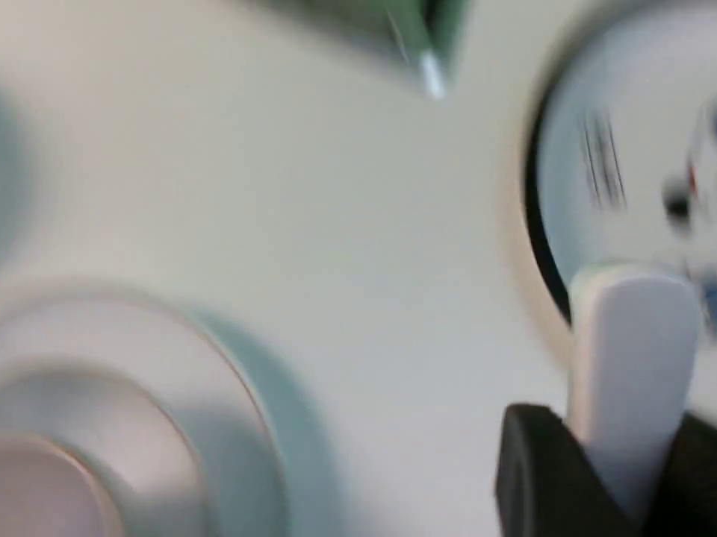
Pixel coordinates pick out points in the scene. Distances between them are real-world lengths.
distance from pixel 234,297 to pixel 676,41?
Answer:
roughly 245 mm
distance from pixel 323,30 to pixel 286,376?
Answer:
roughly 180 mm
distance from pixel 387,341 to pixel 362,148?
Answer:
roughly 99 mm
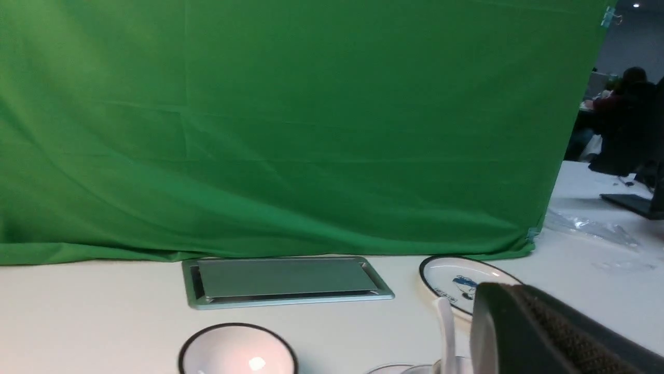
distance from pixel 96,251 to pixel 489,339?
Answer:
roughly 646 mm
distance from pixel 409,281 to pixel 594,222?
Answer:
roughly 719 mm
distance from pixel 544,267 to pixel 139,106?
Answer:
roughly 771 mm
